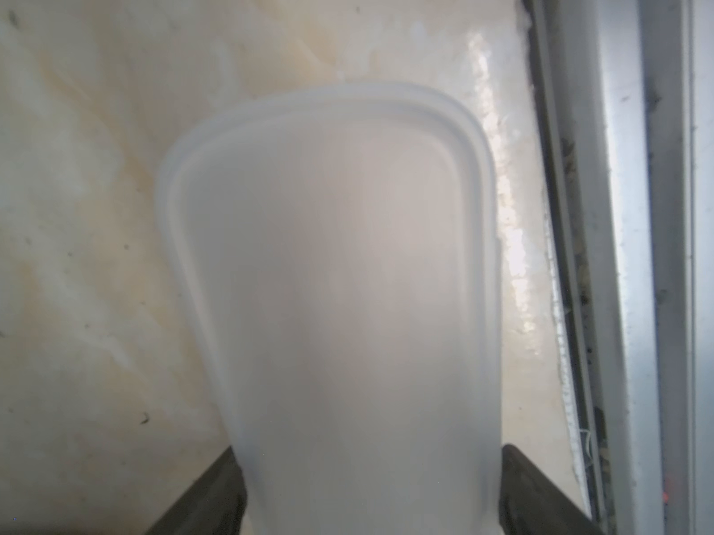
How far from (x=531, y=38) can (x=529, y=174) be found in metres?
0.030

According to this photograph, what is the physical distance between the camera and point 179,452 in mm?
100

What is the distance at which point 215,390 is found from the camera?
0.095 m

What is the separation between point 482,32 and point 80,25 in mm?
91

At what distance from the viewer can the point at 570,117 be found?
0.260 feet

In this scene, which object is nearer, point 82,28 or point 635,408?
point 82,28

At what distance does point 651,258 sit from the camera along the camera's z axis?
0.083 meters

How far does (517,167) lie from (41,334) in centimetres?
14.5

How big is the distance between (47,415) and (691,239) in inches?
7.90

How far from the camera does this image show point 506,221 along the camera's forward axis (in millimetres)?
85

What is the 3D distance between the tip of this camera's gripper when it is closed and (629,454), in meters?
0.090

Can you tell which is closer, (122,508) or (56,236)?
(56,236)

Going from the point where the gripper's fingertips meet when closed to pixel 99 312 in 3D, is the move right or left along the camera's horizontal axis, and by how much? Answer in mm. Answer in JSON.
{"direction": "left", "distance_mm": 76}

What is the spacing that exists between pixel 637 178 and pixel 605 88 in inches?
0.93

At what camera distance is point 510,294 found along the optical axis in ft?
0.293

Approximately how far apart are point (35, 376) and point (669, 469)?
209 millimetres

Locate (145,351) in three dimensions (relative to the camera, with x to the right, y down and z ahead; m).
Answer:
(-0.064, 0.024, 0.091)

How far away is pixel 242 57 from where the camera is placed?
0.072m

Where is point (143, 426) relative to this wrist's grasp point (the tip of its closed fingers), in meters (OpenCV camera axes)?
(-0.071, -0.005, 0.004)

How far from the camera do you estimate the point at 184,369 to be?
93mm

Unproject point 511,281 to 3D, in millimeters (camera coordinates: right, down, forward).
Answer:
(46, 4, 88)

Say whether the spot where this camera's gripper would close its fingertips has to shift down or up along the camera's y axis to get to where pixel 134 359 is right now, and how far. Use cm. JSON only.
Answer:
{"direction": "up", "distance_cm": 2.8}

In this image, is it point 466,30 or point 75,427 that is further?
point 75,427

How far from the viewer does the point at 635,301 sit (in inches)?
3.36

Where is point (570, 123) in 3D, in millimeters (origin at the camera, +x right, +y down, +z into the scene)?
(56, -35, 80)
